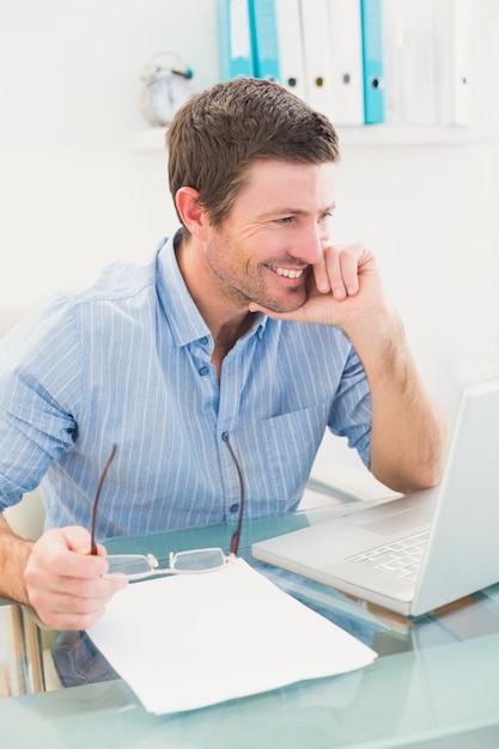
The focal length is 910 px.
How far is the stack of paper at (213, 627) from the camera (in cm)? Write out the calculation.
Endpoints: (87, 633), (375, 658)
Physical size ≈ 28.5 cm
Size in the image = √((375 − 87)² + (658 − 633)²) = 289 px
Distance = focal length × physical size ÷ size in the image = 910 × 28.5 ÷ 289 = 89.7 cm
